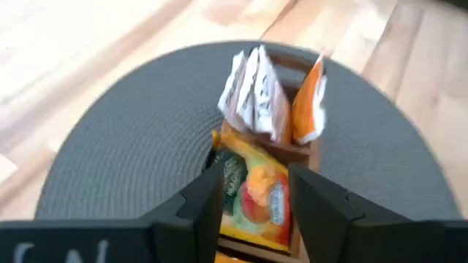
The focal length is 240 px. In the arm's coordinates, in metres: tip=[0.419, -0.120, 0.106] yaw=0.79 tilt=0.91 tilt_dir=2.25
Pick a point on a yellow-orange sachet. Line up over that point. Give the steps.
Yellow-orange sachet: pixel (256, 208)
Spot straight below the gripper: (241, 204)
Error right in the image ≈ 0.012 m
Error up in the image ≈ -0.001 m
Image right, in the arm's axes = (cos(yaw), sin(yaw)) = (cos(0.79), sin(0.79)) = (0.704, 0.710)
Image up, in the arm's axes = (-sin(yaw), cos(yaw)) = (-0.710, 0.704)
Move = error right * image right + error up * image up = 0.012 * (0.704, 0.710) + (-0.001) * (-0.710, 0.704) = (0.009, 0.008) m
Target = tip + move = (0.419, -0.120) + (0.009, 0.008) = (0.428, -0.112) m
Distance to move = sqrt(0.009^2 + 0.008^2) = 0.012 m
Already lined up (within 0.02 m)? 0.012 < 0.02, so yes
